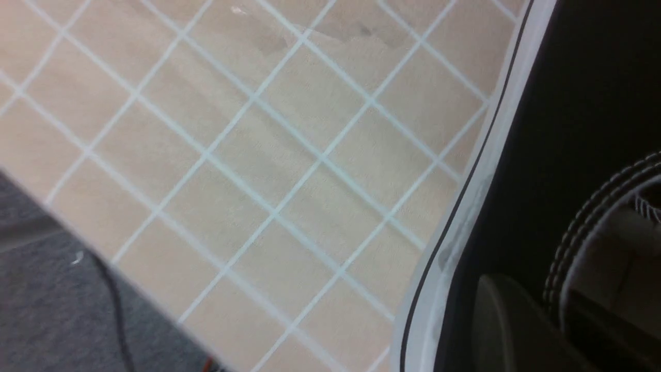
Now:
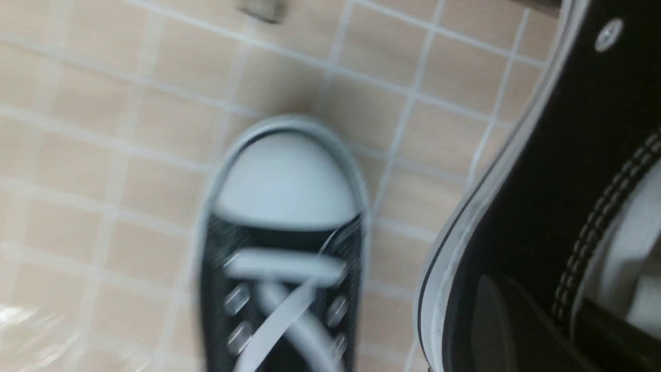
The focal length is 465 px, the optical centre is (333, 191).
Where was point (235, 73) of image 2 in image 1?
out of view
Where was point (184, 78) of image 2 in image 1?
out of view
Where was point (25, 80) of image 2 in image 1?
out of view
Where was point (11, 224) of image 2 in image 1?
out of view
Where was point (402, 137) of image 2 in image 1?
out of view
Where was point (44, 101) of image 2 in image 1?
out of view
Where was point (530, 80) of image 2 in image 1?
out of view
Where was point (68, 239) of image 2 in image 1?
out of view
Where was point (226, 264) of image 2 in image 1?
out of view
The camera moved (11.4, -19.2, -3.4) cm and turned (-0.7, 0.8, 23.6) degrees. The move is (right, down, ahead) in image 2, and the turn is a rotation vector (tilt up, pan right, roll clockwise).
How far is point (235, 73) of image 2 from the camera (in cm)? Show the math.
Match in image 1: out of view, so can't triangulate
Estimated depth ≈ 26.7 cm
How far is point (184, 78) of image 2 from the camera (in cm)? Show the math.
Match in image 1: out of view, so can't triangulate
Estimated depth ≈ 26.6 cm
